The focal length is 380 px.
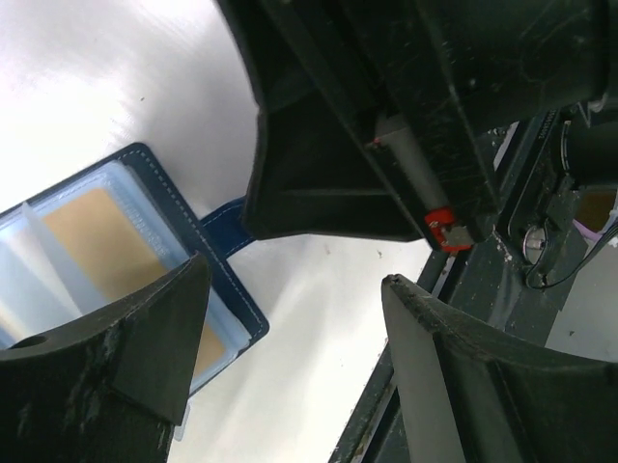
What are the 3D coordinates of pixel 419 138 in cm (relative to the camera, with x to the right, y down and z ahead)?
(2.2, -2.0, 7.8)

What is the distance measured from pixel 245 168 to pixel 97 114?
6.3 cm

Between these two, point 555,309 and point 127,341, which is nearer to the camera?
point 127,341

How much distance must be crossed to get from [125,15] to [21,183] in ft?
0.249

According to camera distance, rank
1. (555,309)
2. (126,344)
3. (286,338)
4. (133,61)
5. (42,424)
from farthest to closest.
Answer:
(555,309), (286,338), (133,61), (126,344), (42,424)

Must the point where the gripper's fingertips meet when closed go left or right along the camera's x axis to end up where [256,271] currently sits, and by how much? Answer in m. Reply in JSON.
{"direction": "left", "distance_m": 0.020}

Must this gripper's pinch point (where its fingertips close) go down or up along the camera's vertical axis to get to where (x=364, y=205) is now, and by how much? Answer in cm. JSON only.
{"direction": "up", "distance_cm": 3.0}

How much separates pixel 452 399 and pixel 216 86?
0.152 meters

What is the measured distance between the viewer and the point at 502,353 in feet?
0.235

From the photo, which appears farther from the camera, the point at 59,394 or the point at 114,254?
the point at 114,254

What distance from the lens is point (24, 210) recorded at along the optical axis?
0.424 feet

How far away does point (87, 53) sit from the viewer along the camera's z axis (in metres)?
0.142

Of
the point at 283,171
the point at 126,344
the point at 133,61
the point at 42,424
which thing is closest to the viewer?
the point at 42,424

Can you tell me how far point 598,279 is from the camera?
347 millimetres

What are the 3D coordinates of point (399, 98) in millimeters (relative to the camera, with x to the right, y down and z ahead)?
(16, -26, 70)

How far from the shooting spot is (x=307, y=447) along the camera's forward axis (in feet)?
0.680

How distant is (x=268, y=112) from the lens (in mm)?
98

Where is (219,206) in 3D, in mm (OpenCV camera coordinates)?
(-42, -13, 172)

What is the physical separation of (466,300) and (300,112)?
21.0 cm

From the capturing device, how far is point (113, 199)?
14.1cm

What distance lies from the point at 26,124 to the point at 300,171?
10.2 cm

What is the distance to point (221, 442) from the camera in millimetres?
183

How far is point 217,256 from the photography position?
0.165 m

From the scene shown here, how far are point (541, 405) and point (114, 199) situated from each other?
144 millimetres

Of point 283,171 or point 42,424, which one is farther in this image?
point 283,171

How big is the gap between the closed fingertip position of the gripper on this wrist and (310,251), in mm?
50

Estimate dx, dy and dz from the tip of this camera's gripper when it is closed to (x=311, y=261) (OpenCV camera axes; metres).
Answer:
(0.006, -0.005, 0.049)
